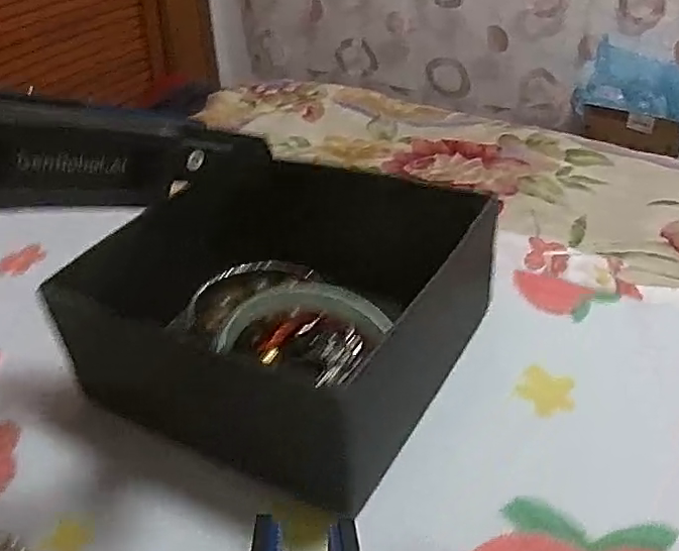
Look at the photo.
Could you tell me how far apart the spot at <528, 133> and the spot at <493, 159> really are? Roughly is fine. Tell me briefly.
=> That's roughly 0.16 m.
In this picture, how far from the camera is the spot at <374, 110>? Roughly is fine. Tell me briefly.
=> Approximately 1.37 m.
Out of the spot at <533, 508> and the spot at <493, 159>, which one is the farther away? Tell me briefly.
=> The spot at <493, 159>, I'd say.
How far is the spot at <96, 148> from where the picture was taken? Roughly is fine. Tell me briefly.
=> I'd say 0.13 m.
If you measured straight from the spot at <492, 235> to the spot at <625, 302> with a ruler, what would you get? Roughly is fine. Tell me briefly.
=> They're about 0.09 m apart.
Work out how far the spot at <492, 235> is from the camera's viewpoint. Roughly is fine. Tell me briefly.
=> The spot at <492, 235> sits about 0.24 m away.
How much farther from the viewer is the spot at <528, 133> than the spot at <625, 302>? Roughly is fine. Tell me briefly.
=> 0.98 m.
